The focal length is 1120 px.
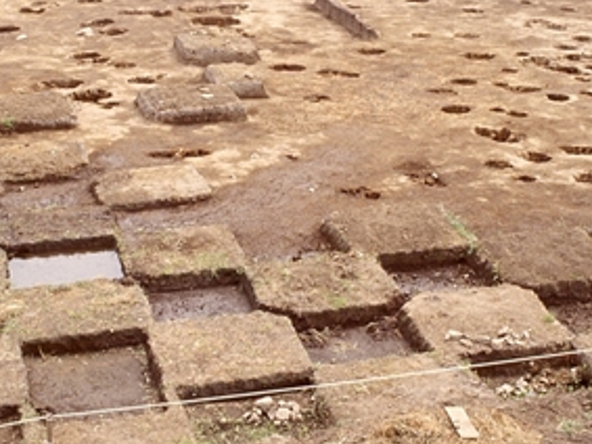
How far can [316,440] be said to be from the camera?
6759 mm

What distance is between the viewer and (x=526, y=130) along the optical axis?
12.5 metres

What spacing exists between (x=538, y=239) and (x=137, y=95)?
5.98 metres

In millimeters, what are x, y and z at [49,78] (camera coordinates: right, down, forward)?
(-3212, -1861, 14318)

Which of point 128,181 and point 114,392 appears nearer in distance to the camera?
point 114,392

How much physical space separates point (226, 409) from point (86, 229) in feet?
9.92

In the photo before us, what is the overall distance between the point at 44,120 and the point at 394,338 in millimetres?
5667

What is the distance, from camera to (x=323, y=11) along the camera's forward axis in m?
18.3

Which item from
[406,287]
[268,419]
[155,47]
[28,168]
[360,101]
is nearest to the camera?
[268,419]

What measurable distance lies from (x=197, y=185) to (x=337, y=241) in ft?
5.74

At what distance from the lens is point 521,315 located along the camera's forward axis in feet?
27.1

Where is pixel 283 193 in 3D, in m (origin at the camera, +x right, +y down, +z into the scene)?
(-0.12, -0.27, 10.63)

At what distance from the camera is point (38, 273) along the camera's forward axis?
9192 mm

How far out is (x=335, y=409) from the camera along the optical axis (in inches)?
278

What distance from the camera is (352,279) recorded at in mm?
8775

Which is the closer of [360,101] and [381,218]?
[381,218]

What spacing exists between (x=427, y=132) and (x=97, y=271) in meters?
4.63

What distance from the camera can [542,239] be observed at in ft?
31.0

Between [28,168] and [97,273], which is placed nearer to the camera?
[97,273]

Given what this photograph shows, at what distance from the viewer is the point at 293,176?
11045 mm

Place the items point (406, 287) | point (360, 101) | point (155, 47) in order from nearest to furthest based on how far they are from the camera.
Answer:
point (406, 287) < point (360, 101) < point (155, 47)

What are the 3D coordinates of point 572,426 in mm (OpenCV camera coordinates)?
(1658, 1222, 6910)

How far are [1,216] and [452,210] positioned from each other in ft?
13.4
